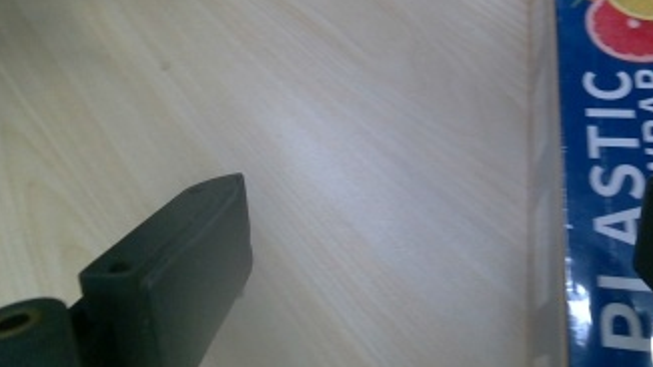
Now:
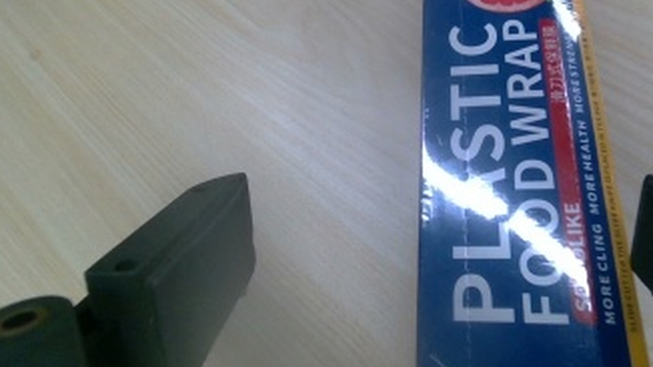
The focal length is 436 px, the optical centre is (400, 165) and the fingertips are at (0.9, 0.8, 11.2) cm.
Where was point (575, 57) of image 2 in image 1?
out of view
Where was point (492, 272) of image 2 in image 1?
[638, 302]
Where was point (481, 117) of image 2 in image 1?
[619, 157]
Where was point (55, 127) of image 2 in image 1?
[181, 132]
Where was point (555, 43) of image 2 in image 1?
out of view
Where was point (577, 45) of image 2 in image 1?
out of view
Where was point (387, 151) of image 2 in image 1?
[492, 181]
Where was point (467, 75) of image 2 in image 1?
[604, 117]
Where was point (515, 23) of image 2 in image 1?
[648, 72]
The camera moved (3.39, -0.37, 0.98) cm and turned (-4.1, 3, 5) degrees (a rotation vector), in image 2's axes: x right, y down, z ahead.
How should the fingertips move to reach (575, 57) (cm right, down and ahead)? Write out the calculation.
Same point in image 1: out of view, so can't triangulate
Estimated depth ≈ 12.2 cm
Right of the camera = (x − centre x) × depth ÷ focal length = (575 − 400) × 12.2 ÷ 436 = 4.9 cm
Down from the camera = (y − centre y) × depth ÷ focal length = (57 − 165) × 12.2 ÷ 436 = -3.0 cm
From the fingertips = (right, down, depth) − fingertips = (4.9, -3.0, 12.2) − (0.9, 0.8, 11.2) = (4.0, -3.8, 1.0) cm
Would the fingertips close on that exact spot? no
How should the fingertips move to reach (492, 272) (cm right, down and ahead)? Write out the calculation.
Same point in image 1: (638, 302)
Lens distortion: small
Without the rotation = (638, 302) rotated by (4.1, -3, -5) degrees = (614, 246)
Parallax in x = 614 − 492 = 122 px
Pixels from centre = 614 − 400 = 214 px
Depth = (focal length × move right − pixels from centre × move ahead) ÷ parallax = (436 × 3.39 − 214 × 0.98) ÷ 122 = (1478.04 − 209.72) ÷ 122 = 1268.32 ÷ 122 = 10.4 cm
Right of the camera = (x − centre x) × depth ÷ focal length = (492 − 400) × 10.4 ÷ 436 = 2.2 cm
Down from the camera = (y − centre y) × depth ÷ focal length = (272 − 165) × 10.4 ÷ 436 = 2.6 cm
From the fingertips = (right, down, depth) − fingertips = (2.2, 2.6, 10.4) − (0.9, 0.8, 11.2) = (1.3, 1.8, -0.8) cm
Would the fingertips close on that exact spot? maybe
